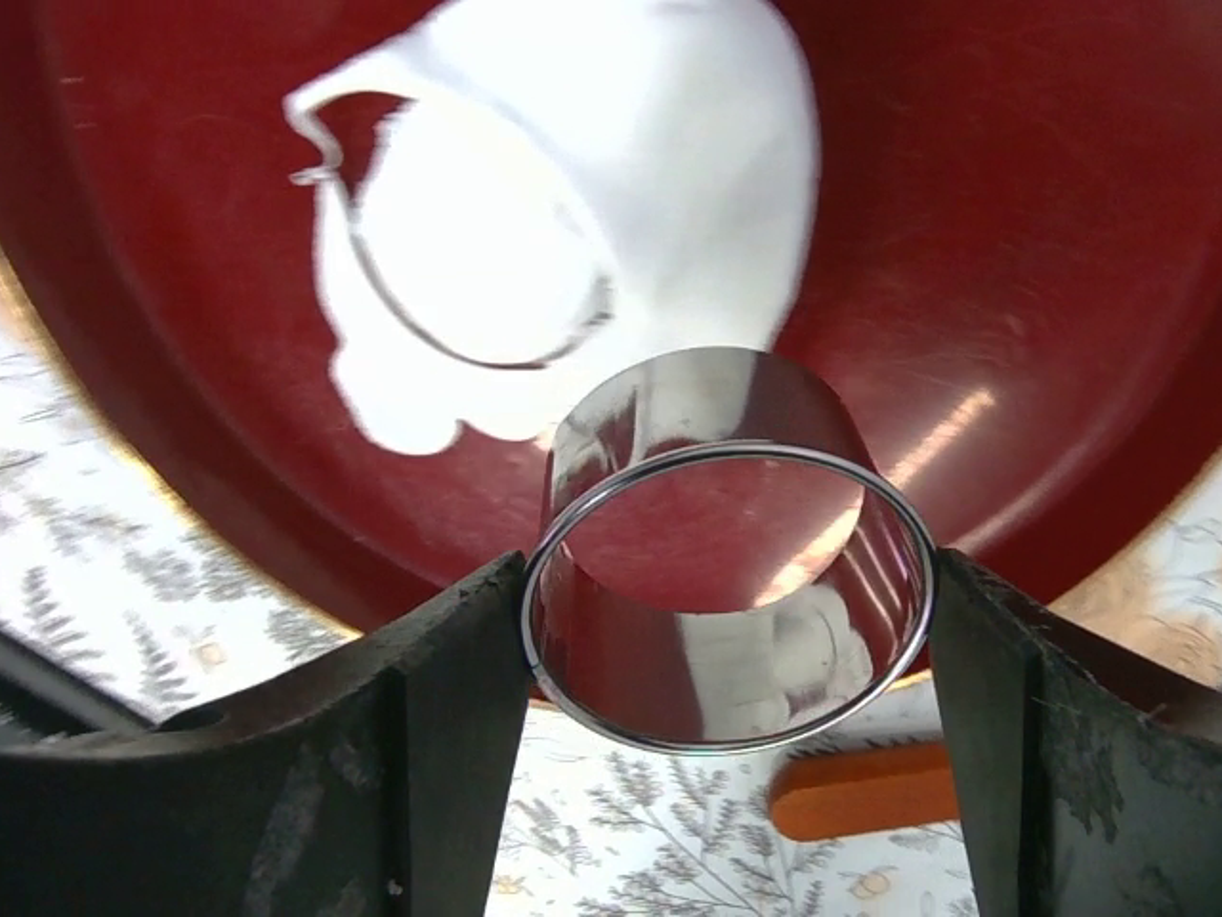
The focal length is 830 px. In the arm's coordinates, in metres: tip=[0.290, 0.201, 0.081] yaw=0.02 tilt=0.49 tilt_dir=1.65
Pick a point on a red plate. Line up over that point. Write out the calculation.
Red plate: at (1095, 153)
Spot straight below the gripper: (744, 428)
Error right in the image ≈ 0.082 m
Error up in the image ≈ 0.068 m
Image right, in the arm's axes = (cos(yaw), sin(yaw)) = (cos(0.02), sin(0.02)) = (1.000, 0.020)
Image up, in the arm's axes = (-sin(yaw), cos(yaw)) = (-0.020, 1.000)
Move = error right × image right + error up × image up = 0.082 × (1.000, 0.020) + 0.068 × (-0.020, 1.000) = (0.081, 0.070) m
Target = tip + move = (0.290, 0.201) + (0.081, 0.070) = (0.371, 0.271) m
Distance to move = √(0.081² + 0.070²) = 0.107 m
Lined up before moving (within 0.02 m)? 0.107 ≥ 0.02, so no
